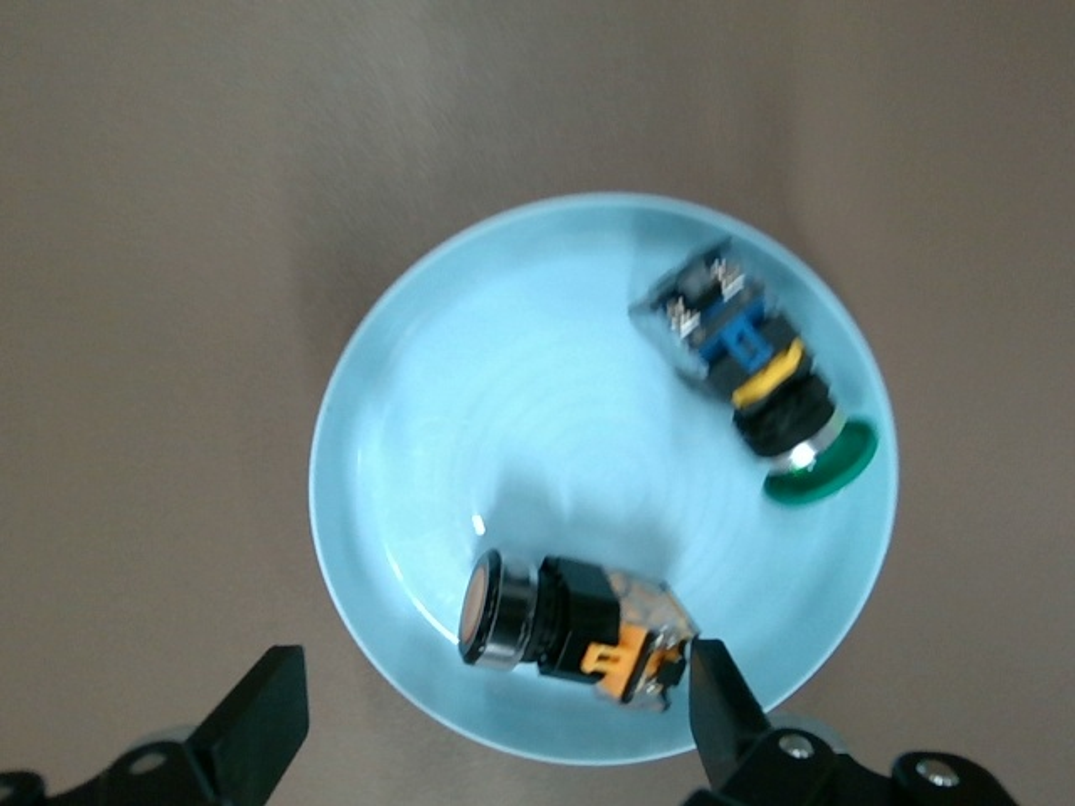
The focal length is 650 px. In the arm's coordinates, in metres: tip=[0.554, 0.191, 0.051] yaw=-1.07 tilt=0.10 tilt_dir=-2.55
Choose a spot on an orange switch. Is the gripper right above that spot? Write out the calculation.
Orange switch: pixel (561, 620)
Spot straight below the gripper: (506, 611)
Error right in the image ≈ 0.016 m
Error up in the image ≈ -0.006 m
Image right, in the arm's axes = (cos(yaw), sin(yaw)) = (cos(-1.07), sin(-1.07)) = (0.480, -0.877)
Image up, in the arm's axes = (-sin(yaw), cos(yaw)) = (0.877, 0.480)
Move = error right × image right + error up × image up = 0.016 × (0.480, -0.877) + (-0.006) × (0.877, 0.480) = (0.002, -0.017) m
Target = tip + move = (0.554, 0.191) + (0.002, -0.017) = (0.556, 0.174) m
Length of the move = √(0.002² + (-0.017)²) = 0.017 m
Lined up (within 0.02 m)? 0.017 < 0.02, so yes
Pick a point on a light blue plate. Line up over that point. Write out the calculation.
Light blue plate: pixel (506, 387)
Spot straight below the gripper: (506, 611)
Error right in the image ≈ 0.000 m
Error up in the image ≈ 0.060 m
Image right, in the arm's axes = (cos(yaw), sin(yaw)) = (cos(-1.07), sin(-1.07)) = (0.480, -0.877)
Image up, in the arm's axes = (-sin(yaw), cos(yaw)) = (0.877, 0.480)
Move = error right × image right + error up × image up = 0.000 × (0.480, -0.877) + 0.060 × (0.877, 0.480) = (0.053, 0.029) m
Target = tip + move = (0.554, 0.191) + (0.053, 0.029) = (0.607, 0.220) m
Length of the move = √(0.053² + 0.029²) = 0.060 m
Lined up before moving (within 0.02 m)? 0.060 ≥ 0.02, so no
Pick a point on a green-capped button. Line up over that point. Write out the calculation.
Green-capped button: pixel (763, 376)
Spot straight below the gripper: (506, 611)
Error right in the image ≈ 0.073 m
Error up in the image ≈ 0.066 m
Image right, in the arm's axes = (cos(yaw), sin(yaw)) = (cos(-1.07), sin(-1.07)) = (0.480, -0.877)
Image up, in the arm's axes = (-sin(yaw), cos(yaw)) = (0.877, 0.480)
Move = error right × image right + error up × image up = 0.073 × (0.480, -0.877) + 0.066 × (0.877, 0.480) = (0.093, -0.032) m
Target = tip + move = (0.554, 0.191) + (0.093, -0.032) = (0.647, 0.159) m
Length of the move = √(0.093² + (-0.032)²) = 0.098 m
Lined up before moving (within 0.02 m)? 0.098 ≥ 0.02, so no
